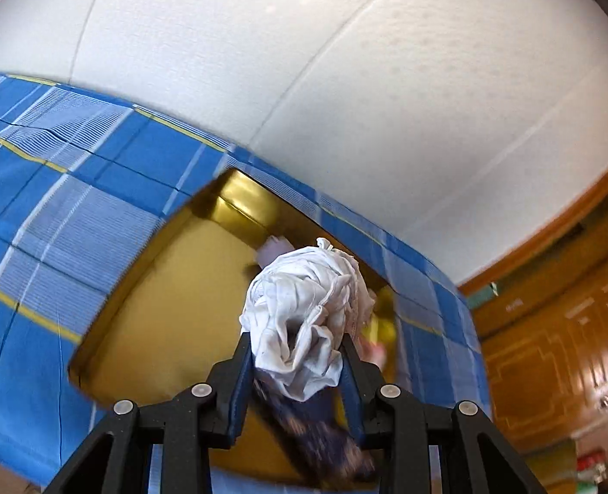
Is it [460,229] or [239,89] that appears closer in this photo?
[239,89]

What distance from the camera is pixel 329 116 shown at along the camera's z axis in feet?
1.195

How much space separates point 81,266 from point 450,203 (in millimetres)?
610

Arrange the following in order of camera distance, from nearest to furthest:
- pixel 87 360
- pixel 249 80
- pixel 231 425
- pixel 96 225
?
pixel 231 425 < pixel 87 360 < pixel 96 225 < pixel 249 80

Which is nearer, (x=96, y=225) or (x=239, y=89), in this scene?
(x=96, y=225)

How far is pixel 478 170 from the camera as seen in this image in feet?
1.397

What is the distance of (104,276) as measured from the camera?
0.208 meters

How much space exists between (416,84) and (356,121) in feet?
0.380

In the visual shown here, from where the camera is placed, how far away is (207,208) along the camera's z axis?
330 mm

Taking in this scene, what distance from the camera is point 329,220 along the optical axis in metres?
0.476

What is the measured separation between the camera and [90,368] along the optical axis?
0.154m

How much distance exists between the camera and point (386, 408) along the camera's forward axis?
0.229 ft

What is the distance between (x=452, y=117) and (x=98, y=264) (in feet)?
1.730

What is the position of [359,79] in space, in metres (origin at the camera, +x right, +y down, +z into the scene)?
(0.080, -0.240, 0.321)

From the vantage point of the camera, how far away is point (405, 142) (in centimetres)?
39.6

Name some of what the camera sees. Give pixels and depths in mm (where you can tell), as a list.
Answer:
- blue checked bedspread (36, 192)
- gold-lined box (166, 314)
- crumpled white cloth (304, 308): 105 mm

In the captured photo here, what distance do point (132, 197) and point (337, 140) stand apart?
0.308 meters

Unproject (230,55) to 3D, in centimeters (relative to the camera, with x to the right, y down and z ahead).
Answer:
(-9.5, -26.4, 28.4)
